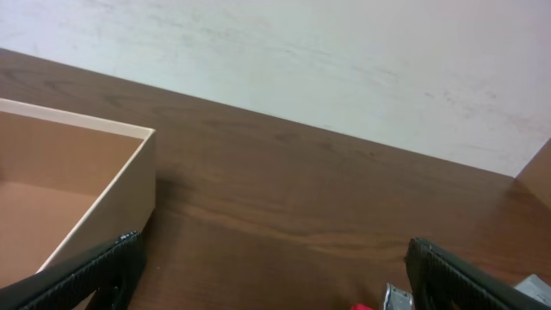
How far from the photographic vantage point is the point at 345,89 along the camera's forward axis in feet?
1.888

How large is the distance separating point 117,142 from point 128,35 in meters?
0.393

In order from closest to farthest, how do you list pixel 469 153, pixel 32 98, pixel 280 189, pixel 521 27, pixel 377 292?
pixel 377 292
pixel 280 189
pixel 32 98
pixel 521 27
pixel 469 153

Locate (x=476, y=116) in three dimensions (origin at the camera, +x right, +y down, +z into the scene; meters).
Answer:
(0.425, -0.077, 0.578)

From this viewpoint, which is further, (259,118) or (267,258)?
(259,118)

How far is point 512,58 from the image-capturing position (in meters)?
0.521

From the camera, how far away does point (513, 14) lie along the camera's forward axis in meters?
0.489

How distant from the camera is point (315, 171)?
0.465 meters

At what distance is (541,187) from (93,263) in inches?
31.25

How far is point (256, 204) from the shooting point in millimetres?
367

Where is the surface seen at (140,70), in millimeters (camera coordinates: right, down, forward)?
(-282, -179, 594)

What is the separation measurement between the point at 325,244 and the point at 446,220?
0.760 feet

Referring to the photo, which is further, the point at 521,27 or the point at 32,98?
the point at 521,27

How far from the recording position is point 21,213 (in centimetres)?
27.3

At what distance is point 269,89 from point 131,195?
1.336 feet

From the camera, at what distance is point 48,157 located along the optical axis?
0.928ft

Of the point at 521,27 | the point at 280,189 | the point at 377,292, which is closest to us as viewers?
the point at 377,292

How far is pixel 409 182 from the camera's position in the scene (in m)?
0.510

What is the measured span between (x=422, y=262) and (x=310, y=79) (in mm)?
521

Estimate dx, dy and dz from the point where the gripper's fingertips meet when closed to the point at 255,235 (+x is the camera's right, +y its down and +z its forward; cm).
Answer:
(-2.0, 5.9, 22.7)

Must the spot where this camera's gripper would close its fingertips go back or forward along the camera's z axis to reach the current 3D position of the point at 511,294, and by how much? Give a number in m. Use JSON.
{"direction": "back", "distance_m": 0.035}

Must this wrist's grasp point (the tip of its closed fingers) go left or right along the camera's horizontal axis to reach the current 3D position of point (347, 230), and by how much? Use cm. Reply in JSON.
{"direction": "right", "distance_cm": 9.7}

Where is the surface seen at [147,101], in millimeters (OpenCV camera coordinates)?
(-245, -103, 544)

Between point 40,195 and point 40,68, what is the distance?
41.1cm

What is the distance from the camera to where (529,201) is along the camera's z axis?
557 mm

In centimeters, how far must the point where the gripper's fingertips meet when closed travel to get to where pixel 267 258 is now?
21.7
